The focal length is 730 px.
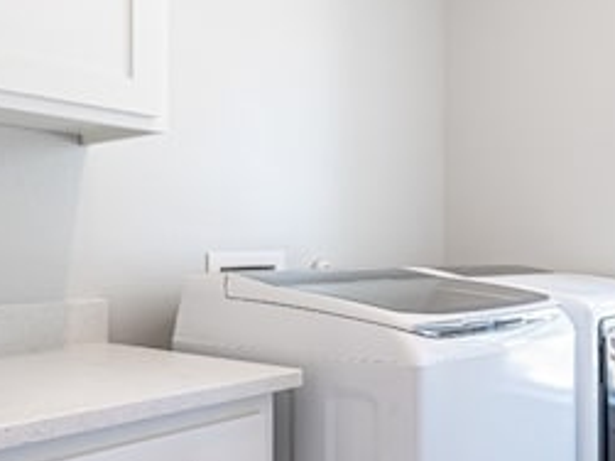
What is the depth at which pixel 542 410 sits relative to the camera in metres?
1.54

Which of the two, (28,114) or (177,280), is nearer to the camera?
(28,114)

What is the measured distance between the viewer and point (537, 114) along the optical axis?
8.52ft

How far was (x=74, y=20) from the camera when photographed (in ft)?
4.56

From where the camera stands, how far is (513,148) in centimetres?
267

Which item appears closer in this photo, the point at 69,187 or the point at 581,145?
the point at 69,187

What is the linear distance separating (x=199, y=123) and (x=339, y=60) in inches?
25.6

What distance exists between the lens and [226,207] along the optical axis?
80.0 inches

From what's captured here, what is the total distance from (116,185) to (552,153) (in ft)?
5.07

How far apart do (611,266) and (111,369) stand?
1.74 m

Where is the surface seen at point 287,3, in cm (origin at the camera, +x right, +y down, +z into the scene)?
(-5, -68, 223)

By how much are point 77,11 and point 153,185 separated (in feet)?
1.81

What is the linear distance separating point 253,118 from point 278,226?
32cm

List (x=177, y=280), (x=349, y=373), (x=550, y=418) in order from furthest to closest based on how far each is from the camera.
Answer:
(x=177, y=280)
(x=550, y=418)
(x=349, y=373)

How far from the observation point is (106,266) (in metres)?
1.77

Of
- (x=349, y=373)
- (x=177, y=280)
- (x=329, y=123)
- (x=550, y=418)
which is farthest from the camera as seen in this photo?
(x=329, y=123)

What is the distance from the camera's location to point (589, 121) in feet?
8.09

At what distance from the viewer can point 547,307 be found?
5.30 ft

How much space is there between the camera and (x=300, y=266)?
2246mm

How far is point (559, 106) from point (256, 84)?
3.69ft

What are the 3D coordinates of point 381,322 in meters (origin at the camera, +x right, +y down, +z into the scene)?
(0.14, 0.17, 1.29)

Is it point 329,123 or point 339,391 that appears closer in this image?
point 339,391

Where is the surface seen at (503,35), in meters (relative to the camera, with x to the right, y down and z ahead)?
(0.74, -0.73, 2.71)
